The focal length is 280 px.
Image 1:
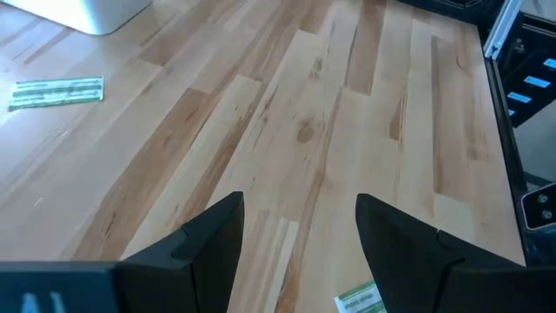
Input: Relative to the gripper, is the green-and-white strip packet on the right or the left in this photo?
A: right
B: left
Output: B
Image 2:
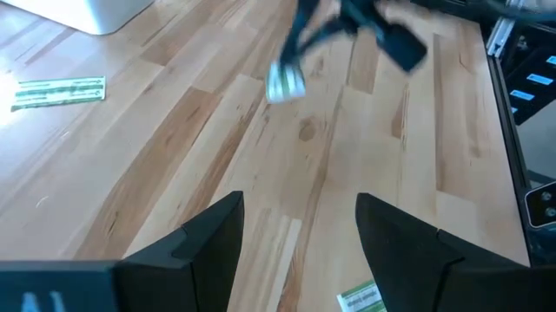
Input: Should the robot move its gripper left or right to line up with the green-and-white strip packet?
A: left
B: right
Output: A
